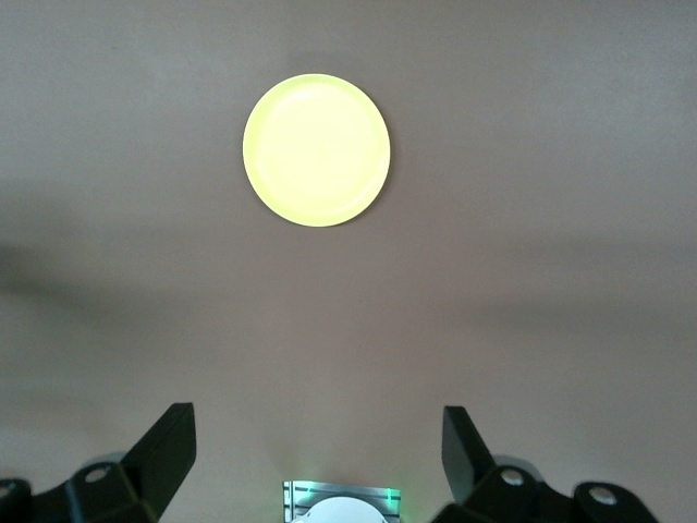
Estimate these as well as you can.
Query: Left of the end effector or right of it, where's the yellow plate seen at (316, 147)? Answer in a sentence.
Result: The yellow plate seen at (316, 147) lies to the gripper's left.
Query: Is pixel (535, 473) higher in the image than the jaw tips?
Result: No.
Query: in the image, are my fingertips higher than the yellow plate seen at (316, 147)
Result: No.
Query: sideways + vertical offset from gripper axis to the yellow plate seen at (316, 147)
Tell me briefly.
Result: Go 3.0 centimeters left and 16.2 centimeters up.
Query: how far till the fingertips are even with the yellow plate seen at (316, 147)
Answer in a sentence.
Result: The fingertips would come level with the yellow plate seen at (316, 147) after a forward move of 39.5 centimeters.
